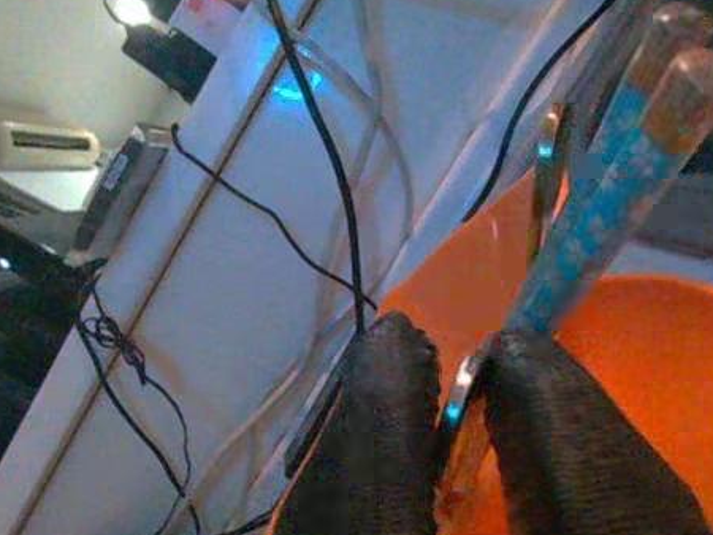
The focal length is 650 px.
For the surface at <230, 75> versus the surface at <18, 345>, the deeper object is the surface at <18, 345>.
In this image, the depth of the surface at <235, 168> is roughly 19.6 inches.
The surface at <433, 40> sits 19.5 inches from the camera.
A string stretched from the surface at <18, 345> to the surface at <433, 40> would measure 17.5 inches.
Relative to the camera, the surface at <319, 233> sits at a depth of 20.1 inches.
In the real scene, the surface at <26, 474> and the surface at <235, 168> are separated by 12.5 inches, point to point.
